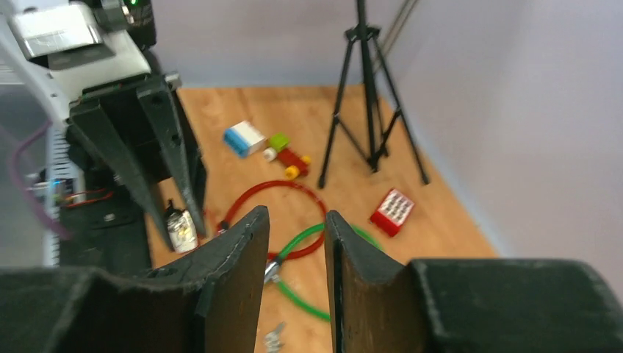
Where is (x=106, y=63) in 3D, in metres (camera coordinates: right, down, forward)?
(-0.139, -0.076, 0.215)

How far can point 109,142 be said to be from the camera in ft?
0.735

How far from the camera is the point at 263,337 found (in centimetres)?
47.9

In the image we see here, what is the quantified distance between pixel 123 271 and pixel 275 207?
276mm

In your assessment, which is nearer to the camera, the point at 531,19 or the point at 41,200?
the point at 41,200

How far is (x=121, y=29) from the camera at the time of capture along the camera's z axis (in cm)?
19.6

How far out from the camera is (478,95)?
2.453 feet

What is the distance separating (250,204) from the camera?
0.616 meters

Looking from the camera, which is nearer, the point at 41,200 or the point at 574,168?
the point at 41,200

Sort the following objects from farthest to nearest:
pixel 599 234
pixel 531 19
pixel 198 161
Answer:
pixel 531 19
pixel 599 234
pixel 198 161

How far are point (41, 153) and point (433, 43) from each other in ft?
2.972

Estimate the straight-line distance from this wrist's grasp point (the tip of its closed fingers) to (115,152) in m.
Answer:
0.159

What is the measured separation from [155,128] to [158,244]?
13.63 inches

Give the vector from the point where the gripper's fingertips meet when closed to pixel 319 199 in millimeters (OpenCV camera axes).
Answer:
(29, 34, 514)

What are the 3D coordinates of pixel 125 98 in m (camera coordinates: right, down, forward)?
(-0.131, -0.054, 0.224)

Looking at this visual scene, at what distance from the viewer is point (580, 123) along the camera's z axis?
23.01 inches

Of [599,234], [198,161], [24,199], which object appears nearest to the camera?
[198,161]

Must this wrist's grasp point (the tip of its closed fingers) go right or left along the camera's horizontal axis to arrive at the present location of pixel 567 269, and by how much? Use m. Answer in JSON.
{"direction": "right", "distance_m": 0.034}

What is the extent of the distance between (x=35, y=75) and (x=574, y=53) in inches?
34.33

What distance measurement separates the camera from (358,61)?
3.195 feet

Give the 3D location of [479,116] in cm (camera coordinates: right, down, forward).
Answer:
(41.2, -14.0, 75.4)

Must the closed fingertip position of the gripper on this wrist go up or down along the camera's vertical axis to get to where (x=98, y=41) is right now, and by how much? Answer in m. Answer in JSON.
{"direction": "up", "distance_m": 0.096}

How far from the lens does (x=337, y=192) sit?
2.287 feet

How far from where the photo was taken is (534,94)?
644 millimetres

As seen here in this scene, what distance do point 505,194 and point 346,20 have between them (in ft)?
1.942

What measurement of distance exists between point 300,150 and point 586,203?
1.887ft

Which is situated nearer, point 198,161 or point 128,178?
point 128,178
